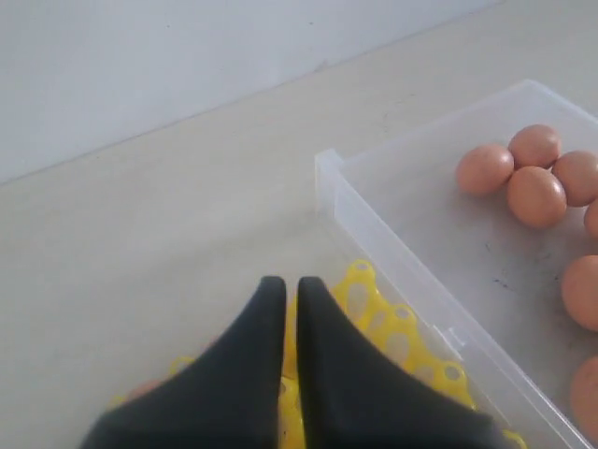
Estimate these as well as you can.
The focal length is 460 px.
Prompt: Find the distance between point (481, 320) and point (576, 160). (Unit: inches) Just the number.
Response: 6.6

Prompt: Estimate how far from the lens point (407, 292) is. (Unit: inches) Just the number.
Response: 13.8

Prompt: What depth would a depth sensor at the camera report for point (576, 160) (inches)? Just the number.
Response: 15.7

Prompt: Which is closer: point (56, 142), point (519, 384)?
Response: point (519, 384)

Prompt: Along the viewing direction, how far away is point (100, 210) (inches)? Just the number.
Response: 18.7

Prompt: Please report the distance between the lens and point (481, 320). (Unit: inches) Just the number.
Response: 13.8

